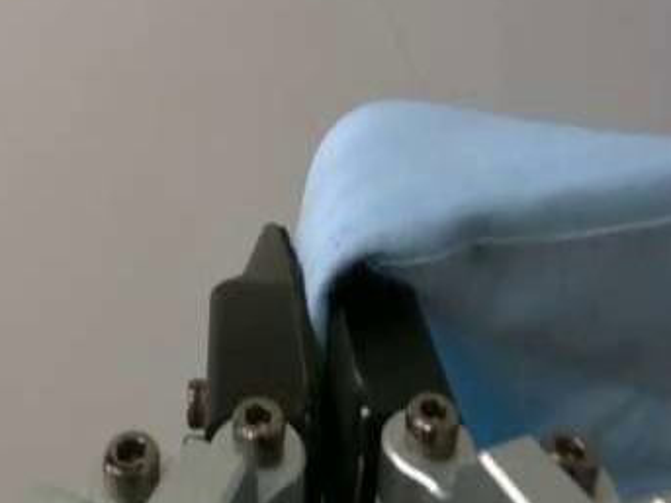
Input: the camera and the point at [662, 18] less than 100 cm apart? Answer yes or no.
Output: Yes.
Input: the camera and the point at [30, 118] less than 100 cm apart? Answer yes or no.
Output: Yes.
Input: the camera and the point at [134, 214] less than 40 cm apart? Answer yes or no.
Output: No.
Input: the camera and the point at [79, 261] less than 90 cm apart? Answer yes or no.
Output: Yes.
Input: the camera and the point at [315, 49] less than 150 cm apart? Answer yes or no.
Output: Yes.
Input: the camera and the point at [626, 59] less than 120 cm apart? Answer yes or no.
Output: Yes.
